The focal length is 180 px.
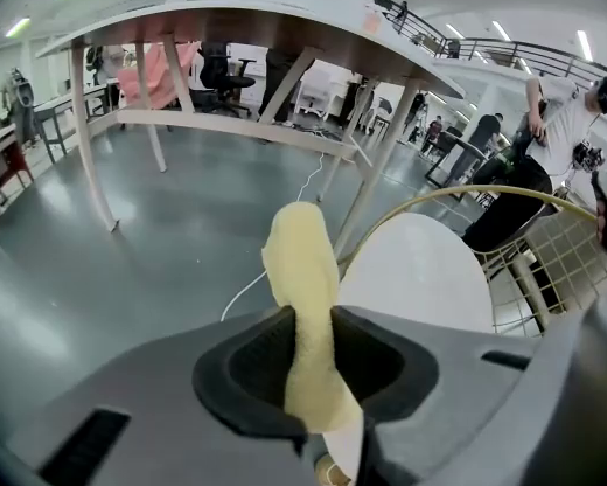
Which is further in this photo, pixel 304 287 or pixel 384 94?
pixel 384 94

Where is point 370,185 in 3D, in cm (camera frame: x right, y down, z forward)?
(20.4, -17.3, 49.0)

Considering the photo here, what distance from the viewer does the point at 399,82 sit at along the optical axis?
0.377 meters

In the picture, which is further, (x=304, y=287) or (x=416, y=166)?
(x=416, y=166)

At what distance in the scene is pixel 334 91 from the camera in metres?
2.457

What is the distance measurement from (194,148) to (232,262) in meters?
1.065

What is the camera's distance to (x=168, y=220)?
690 millimetres

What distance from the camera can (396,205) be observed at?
4.524 feet

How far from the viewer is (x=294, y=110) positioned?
2616 mm

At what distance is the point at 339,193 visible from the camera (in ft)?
3.950

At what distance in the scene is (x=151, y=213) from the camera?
2.231 ft

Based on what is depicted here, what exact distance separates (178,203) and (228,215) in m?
0.273

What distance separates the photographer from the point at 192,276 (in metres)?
0.586

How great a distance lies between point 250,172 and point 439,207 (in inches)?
77.96

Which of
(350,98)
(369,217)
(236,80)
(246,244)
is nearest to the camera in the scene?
(246,244)

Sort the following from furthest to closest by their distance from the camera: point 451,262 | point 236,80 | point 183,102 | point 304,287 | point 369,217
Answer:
point 236,80
point 369,217
point 183,102
point 451,262
point 304,287

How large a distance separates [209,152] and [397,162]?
8.104 ft

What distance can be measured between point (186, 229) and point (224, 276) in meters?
0.291

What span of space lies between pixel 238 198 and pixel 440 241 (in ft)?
2.981

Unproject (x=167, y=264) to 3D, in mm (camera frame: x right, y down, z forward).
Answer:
(-514, 94, 580)

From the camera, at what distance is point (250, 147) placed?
1.324m

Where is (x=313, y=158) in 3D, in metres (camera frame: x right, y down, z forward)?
(0.087, -0.777, 1.488)

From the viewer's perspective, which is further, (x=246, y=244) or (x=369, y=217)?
(x=369, y=217)
